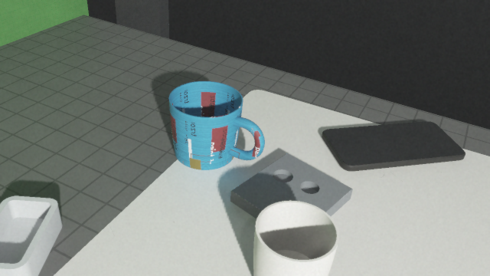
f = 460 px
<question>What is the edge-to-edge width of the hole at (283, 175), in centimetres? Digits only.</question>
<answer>2</answer>
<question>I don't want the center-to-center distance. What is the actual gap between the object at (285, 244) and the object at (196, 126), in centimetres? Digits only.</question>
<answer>10</answer>
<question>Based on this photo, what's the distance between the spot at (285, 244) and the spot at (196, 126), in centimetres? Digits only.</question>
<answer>14</answer>
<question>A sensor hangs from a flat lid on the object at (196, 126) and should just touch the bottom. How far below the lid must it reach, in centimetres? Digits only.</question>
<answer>6</answer>
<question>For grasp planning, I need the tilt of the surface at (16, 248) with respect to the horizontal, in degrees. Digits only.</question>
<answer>0</answer>
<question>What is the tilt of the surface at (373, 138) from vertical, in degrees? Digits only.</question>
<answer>90</answer>
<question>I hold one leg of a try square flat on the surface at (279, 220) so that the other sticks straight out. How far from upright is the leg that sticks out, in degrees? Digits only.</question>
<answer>88</answer>
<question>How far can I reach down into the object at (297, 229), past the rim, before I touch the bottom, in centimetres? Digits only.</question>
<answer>5</answer>
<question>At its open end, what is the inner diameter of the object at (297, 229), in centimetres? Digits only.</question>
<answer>6</answer>
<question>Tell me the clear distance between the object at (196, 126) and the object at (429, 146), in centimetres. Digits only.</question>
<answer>9</answer>
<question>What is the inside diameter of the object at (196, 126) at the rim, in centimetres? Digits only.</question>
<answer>7</answer>
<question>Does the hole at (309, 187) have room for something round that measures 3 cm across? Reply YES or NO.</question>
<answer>NO</answer>
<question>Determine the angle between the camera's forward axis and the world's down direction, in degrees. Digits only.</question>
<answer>56</answer>
